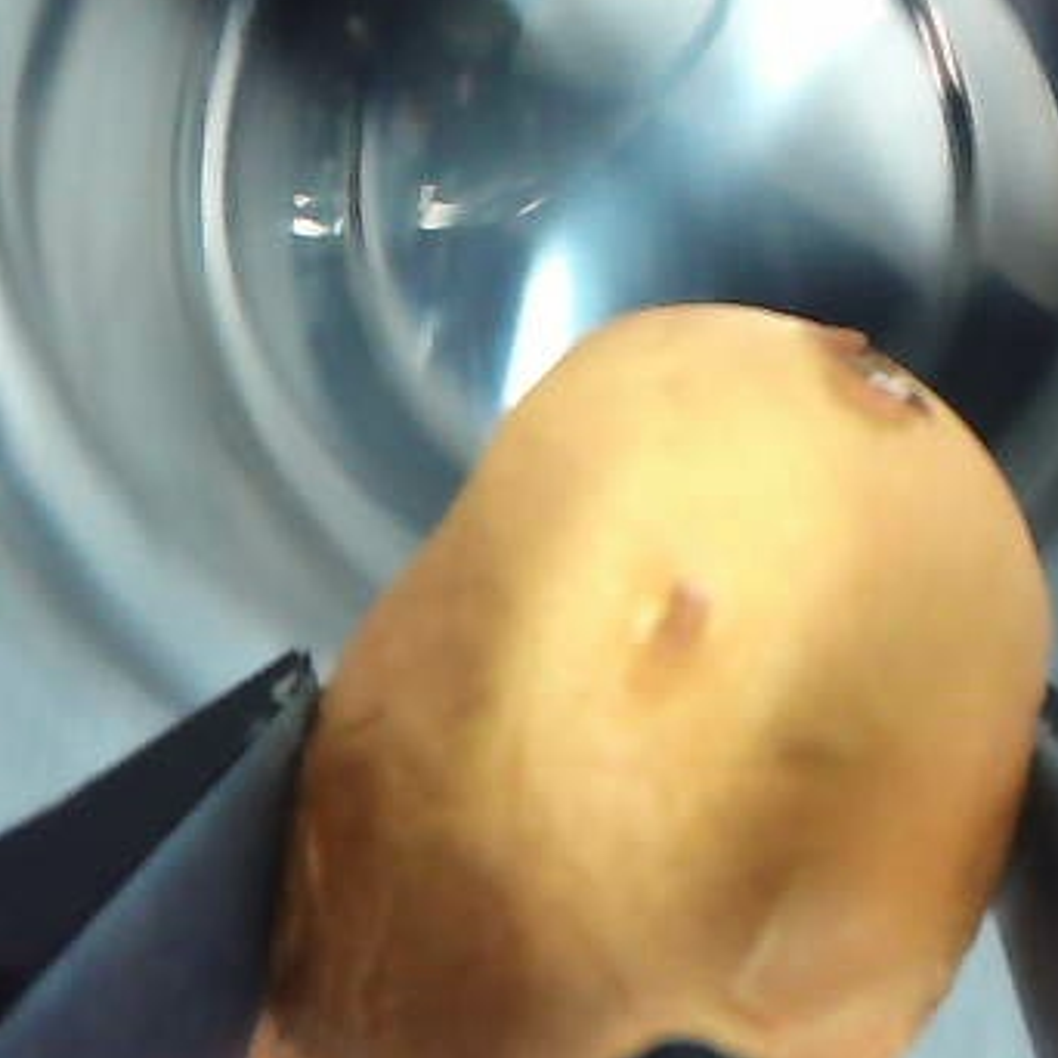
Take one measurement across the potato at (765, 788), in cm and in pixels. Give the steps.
Physical span ~ 5.4 cm
Edges: (321, 700), (1010, 837)
Apparent span = sqrt((1010 - 321)**2 + (837 - 700)**2) = 702 px
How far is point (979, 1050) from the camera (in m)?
0.33
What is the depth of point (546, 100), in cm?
31.1
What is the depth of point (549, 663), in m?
0.09
